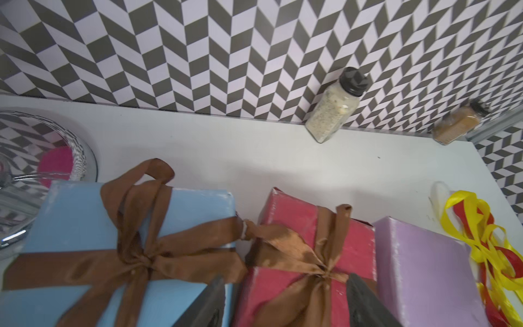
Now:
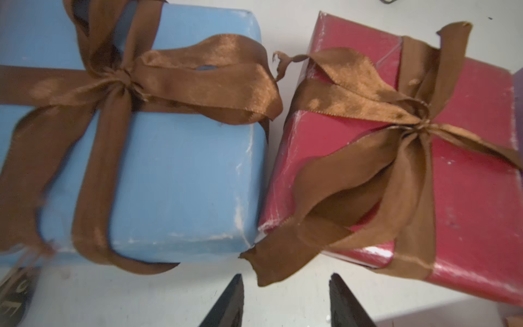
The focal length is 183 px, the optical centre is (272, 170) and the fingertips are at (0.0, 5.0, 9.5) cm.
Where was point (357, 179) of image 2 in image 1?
[288, 317]
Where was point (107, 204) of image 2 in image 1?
out of view
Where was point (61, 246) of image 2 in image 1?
out of view
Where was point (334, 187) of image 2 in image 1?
[275, 324]
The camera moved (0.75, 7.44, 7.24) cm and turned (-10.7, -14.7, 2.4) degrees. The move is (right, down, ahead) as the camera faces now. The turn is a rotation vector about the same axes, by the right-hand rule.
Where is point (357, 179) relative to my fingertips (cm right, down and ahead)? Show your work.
Match in image 1: (288, 317)
Lens distortion: small, but non-square pixels can throw off triangulation
Estimated depth: about 8.7 cm
Right of the camera = (x - centre x) * depth / focal length = (357 - 272) * 8.7 / 183 = 4.0 cm
Down from the camera = (y - centre y) * depth / focal length = (179 - 170) * 8.7 / 183 = 0.4 cm
From the fingertips = (right, down, depth) - fingertips = (4.0, 0.4, 8.7) - (0.0, 5.0, 9.5) = (4.0, -4.6, -0.8) cm
Is that point where the fingertips would close? no
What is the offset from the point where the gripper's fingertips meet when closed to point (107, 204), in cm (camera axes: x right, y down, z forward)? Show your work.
Match in image 1: out of view, so can't triangulate
Estimated depth: about 8.5 cm
Right of the camera = (x - centre x) * depth / focal length = (107 - 272) * 8.5 / 183 = -7.7 cm
Down from the camera = (y - centre y) * depth / focal length = (204 - 170) * 8.5 / 183 = 1.6 cm
From the fingertips = (right, down, depth) - fingertips = (-7.7, 1.6, 8.5) - (0.0, 5.0, 9.5) = (-7.7, -3.4, -1.0) cm
Is that point where the fingertips would close? no
